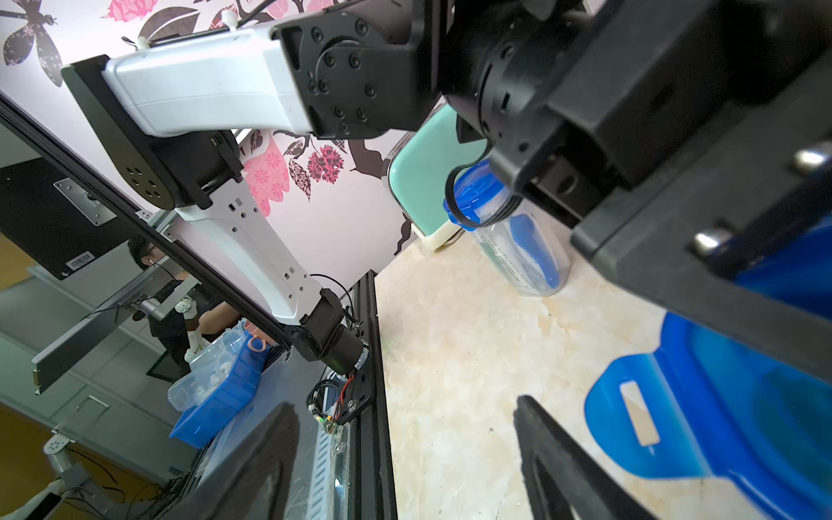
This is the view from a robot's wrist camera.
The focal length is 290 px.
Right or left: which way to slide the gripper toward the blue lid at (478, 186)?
right
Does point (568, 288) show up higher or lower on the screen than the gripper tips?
higher
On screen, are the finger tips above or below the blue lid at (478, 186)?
below
